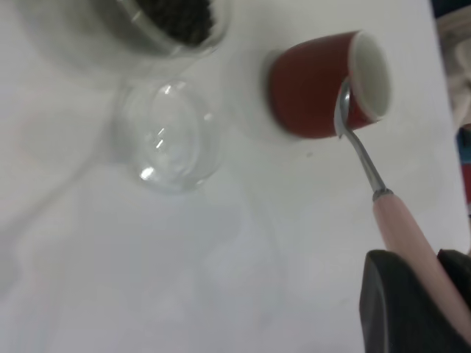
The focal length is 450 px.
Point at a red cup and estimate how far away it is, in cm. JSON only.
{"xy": [307, 73], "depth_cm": 39.4}
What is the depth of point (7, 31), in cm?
25.4
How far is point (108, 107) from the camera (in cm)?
29.5
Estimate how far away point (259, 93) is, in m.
0.416
